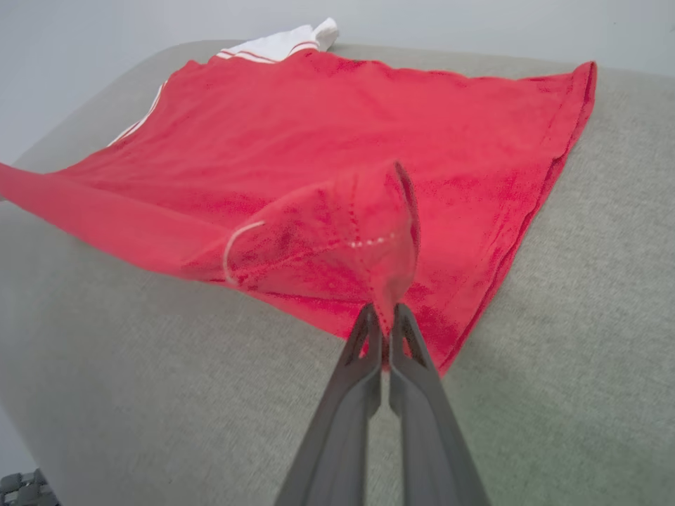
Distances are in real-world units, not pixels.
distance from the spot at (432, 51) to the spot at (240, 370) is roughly 34.9 cm
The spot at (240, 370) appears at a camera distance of 20.5 cm.
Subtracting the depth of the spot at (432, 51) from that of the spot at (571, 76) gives -11.3 cm.
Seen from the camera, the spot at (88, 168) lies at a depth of 36.0 cm.
